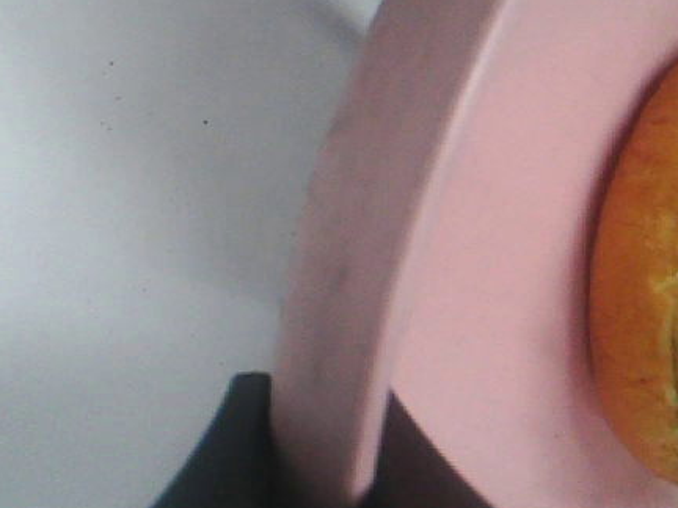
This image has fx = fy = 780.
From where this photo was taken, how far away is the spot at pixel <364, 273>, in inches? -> That's 3.1 in.
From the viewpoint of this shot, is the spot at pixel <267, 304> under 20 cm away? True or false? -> false
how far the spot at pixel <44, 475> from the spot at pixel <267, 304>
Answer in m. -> About 0.094 m apart.
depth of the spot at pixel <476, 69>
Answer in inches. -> 2.9 in.
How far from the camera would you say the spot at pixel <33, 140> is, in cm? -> I'd estimate 20.0 cm.
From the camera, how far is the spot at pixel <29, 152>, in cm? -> The depth is 20.0 cm.
